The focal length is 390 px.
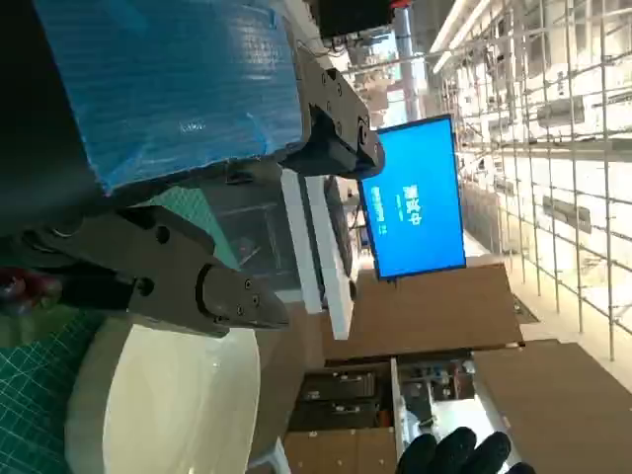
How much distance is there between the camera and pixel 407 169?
132.3cm

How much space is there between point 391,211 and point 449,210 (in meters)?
0.202

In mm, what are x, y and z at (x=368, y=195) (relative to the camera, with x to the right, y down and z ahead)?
(192, -158, 1376)

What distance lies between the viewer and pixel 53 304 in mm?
248

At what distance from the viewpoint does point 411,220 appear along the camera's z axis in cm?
139.1

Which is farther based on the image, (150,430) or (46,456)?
(150,430)

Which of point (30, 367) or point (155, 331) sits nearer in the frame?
point (30, 367)

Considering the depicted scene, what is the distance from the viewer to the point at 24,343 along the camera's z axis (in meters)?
0.233

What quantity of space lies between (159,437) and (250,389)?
137 millimetres

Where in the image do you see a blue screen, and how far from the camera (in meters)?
(415,197), 1.358 meters

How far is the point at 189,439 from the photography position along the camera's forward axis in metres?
0.406

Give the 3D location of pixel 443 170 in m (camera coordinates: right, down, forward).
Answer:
(0.437, -0.234, 1.309)

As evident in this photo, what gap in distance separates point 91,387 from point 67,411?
24 millimetres

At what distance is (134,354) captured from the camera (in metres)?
0.334

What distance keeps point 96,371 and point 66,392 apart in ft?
0.121

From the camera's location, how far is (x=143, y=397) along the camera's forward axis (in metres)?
0.340

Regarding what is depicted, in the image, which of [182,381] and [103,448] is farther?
[182,381]

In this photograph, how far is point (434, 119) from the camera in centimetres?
125.5
